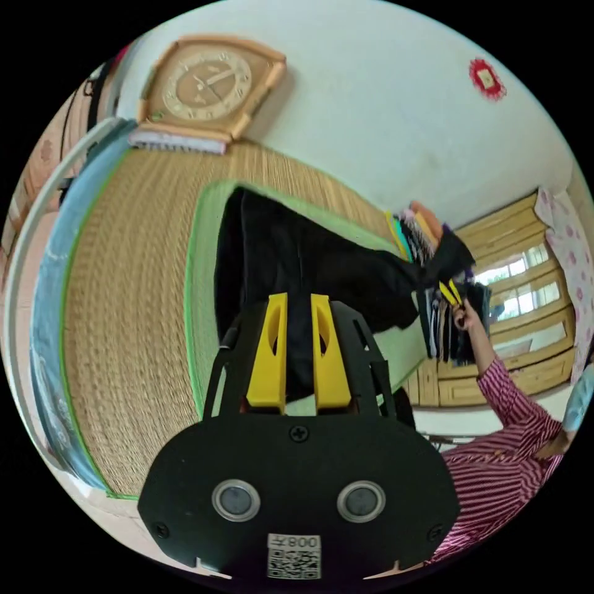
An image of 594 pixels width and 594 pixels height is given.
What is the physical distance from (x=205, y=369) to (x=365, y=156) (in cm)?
85.7

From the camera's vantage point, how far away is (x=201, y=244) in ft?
0.923

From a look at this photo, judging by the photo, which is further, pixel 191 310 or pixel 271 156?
pixel 271 156

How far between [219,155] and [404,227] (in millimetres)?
971

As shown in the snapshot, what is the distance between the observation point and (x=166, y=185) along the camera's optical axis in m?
0.252

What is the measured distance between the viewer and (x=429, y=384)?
4.415ft

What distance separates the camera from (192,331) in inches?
9.44

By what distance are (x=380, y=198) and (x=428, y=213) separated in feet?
0.985

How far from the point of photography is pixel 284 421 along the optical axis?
50mm

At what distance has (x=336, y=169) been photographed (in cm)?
59.8

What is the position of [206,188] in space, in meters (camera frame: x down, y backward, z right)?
(-0.255, -0.308, -0.208)

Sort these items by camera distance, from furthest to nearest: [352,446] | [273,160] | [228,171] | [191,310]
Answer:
[273,160], [228,171], [191,310], [352,446]

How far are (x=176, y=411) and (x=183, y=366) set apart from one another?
2.81 inches

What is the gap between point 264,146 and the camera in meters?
0.454

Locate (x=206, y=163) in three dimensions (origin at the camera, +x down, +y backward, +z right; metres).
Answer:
(-0.349, -0.318, -0.235)

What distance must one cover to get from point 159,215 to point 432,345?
1160 millimetres

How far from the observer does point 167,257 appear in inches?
9.49

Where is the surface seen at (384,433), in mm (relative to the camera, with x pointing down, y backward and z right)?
(44, -44, 29)

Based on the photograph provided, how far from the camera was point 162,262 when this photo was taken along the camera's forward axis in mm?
233

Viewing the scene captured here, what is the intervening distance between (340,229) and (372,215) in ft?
1.279

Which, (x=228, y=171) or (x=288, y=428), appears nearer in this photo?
(x=288, y=428)

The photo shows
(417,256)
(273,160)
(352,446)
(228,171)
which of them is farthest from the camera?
(417,256)

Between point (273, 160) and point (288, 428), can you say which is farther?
point (273, 160)
